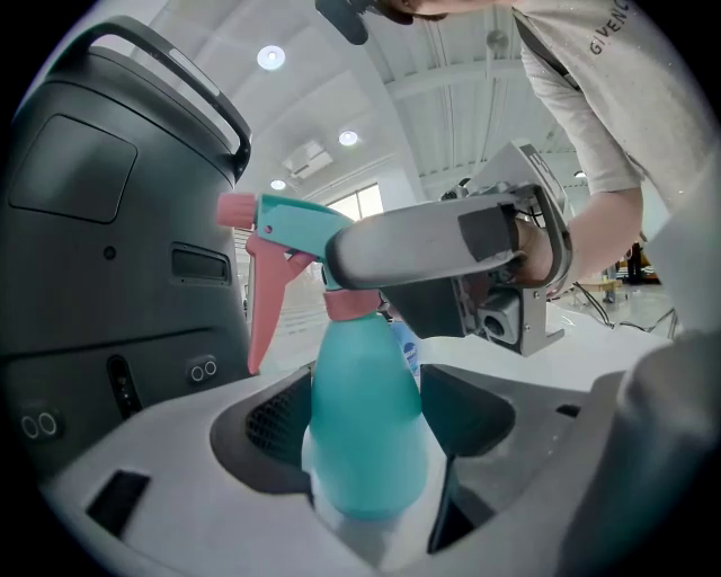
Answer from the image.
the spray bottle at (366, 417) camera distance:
6.9cm
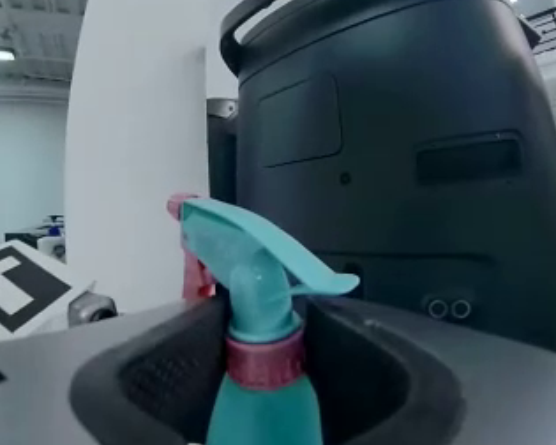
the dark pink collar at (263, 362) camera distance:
10.1cm
